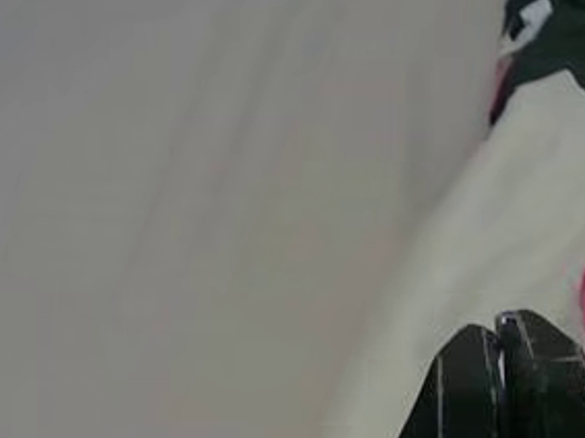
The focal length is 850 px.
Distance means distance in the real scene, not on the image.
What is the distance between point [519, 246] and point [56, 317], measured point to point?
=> ~0.270 meters.
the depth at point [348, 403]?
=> ~0.372 meters.
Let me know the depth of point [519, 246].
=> ~0.391 meters.
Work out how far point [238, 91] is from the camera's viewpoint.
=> ~0.598 meters.
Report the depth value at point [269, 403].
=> ~0.432 meters.
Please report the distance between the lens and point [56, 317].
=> ~0.508 meters.
